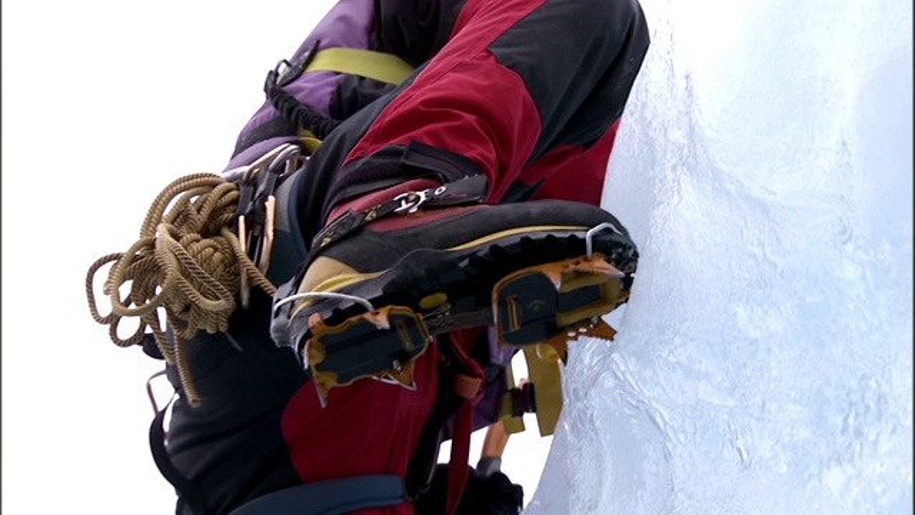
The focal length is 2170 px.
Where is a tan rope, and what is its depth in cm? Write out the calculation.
Position in the image: (177, 271)
Opposite edges: (137, 342), (220, 179)
Size in the image = sqrt((220 - 137)**2 + (342 - 179)**2) = 183 px
Real size ~ 17.7 cm
Depth = focal length * real size / size in the image = 2170 * 17.7 / 183 = 209.9 cm
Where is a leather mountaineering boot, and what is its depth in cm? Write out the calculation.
Position in the image: (451, 281)
Opposite edges: (276, 312), (634, 246)
Size in the image = sqrt((634 - 276)**2 + (312 - 246)**2) = 364 px
Real size ~ 30.7 cm
Depth = focal length * real size / size in the image = 2170 * 30.7 / 364 = 183.0 cm
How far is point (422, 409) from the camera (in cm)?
226.8
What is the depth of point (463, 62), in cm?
205.4
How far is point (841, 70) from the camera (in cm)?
203.5
